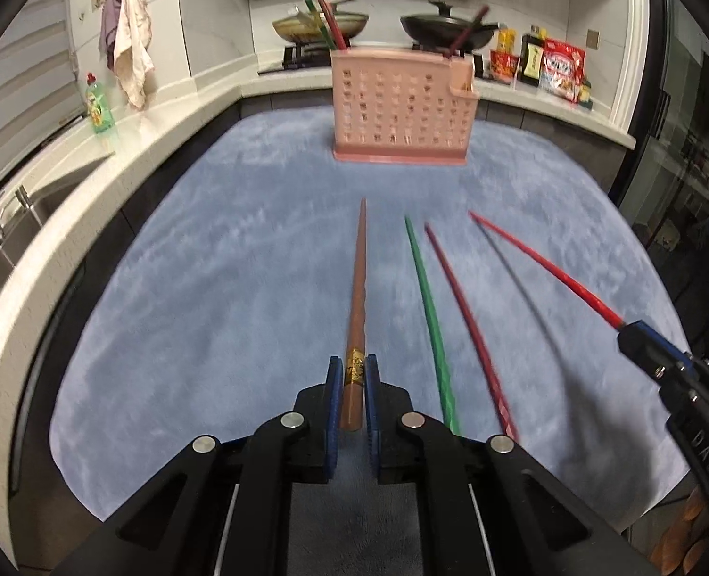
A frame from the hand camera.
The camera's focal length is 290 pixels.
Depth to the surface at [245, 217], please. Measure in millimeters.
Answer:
275 mm.
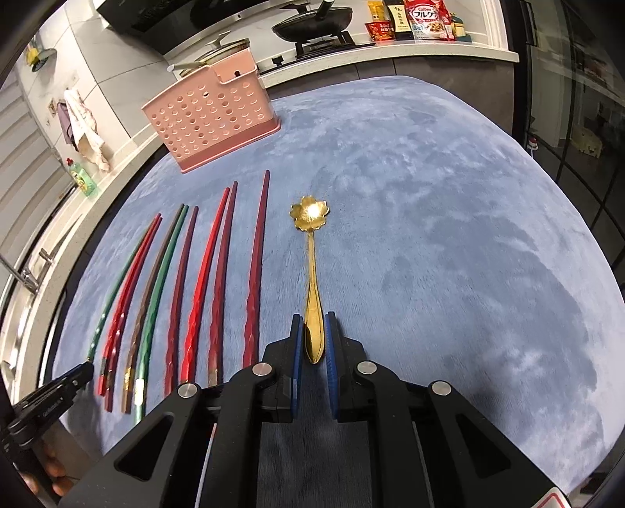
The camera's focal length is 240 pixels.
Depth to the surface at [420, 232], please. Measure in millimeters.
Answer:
142 mm.
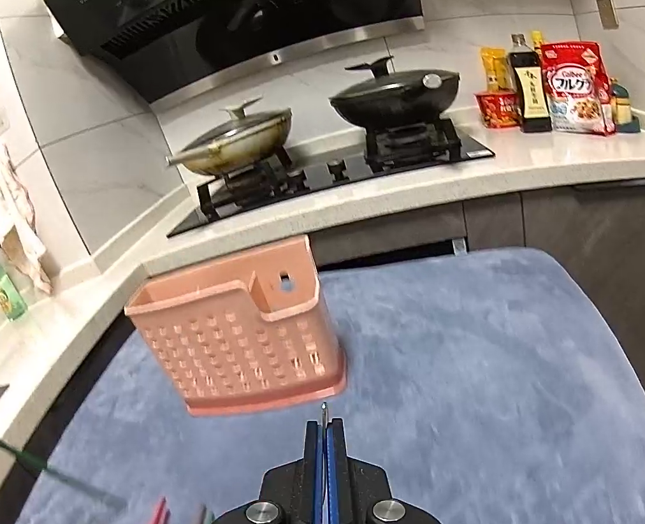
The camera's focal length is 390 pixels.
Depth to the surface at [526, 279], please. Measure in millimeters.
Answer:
453 mm.
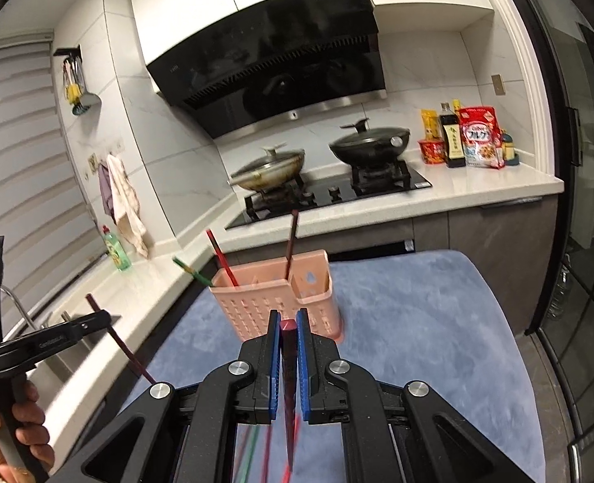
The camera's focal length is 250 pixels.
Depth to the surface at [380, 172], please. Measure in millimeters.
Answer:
920 mm.
